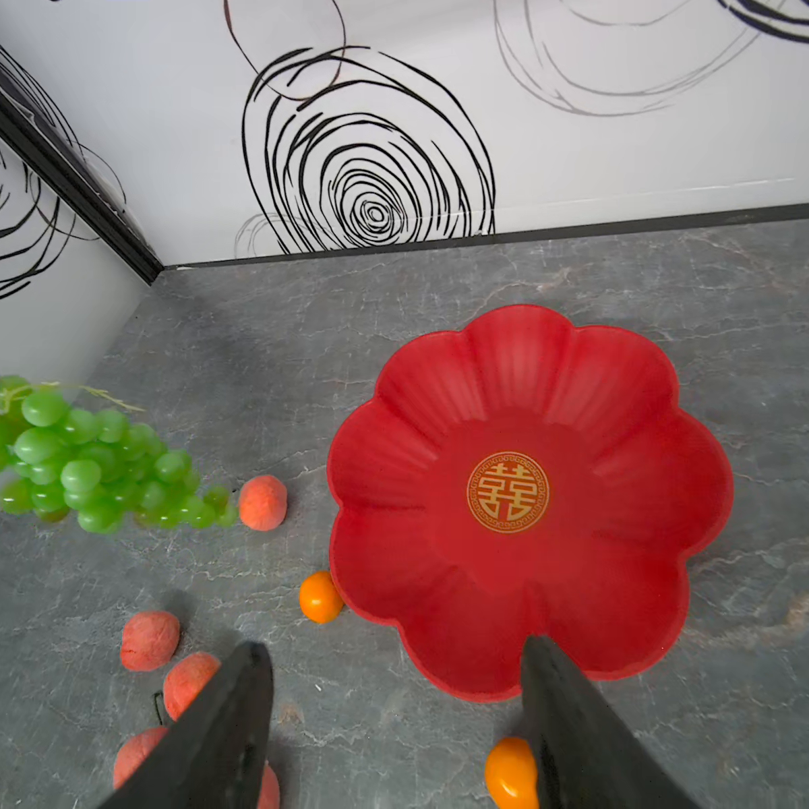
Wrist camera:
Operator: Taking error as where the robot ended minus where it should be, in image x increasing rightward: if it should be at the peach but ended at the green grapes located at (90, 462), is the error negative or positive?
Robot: Negative.
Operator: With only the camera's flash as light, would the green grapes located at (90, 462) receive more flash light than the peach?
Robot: Yes.
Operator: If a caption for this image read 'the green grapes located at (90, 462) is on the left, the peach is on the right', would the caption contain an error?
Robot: No.
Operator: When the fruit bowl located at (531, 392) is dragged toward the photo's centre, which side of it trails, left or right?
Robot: Right.
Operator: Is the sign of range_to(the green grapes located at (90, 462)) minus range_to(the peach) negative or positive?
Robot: Negative.
